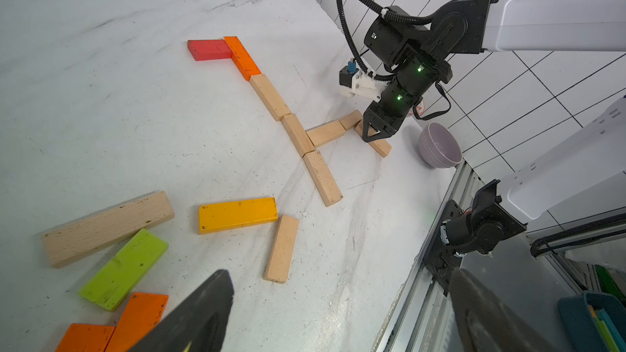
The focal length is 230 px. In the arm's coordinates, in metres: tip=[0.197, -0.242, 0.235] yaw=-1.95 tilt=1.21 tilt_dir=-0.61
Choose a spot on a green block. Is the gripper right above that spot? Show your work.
Green block: pixel (124, 270)
Going straight down, the gripper lands at: (228, 320)
Gap right in the image ≈ -0.103 m
Gap up in the image ≈ 0.032 m
Image right, in the arm's axes = (cos(yaw), sin(yaw)) = (cos(-1.95), sin(-1.95)) = (-0.370, -0.929)
Image up, in the arm's axes = (-sin(yaw), cos(yaw)) = (0.929, -0.370)
Move = gap right × image right + gap up × image up = -0.103 × (-0.370, -0.929) + 0.032 × (0.929, -0.370) = (0.068, 0.084) m
New position = tip + move = (0.197, -0.242) + (0.068, 0.084) = (0.265, -0.158) m
Distance to move = √(0.068² + 0.084²) = 0.108 m
Lined up (within 0.02 m)? 0.108 ≥ 0.02, so no
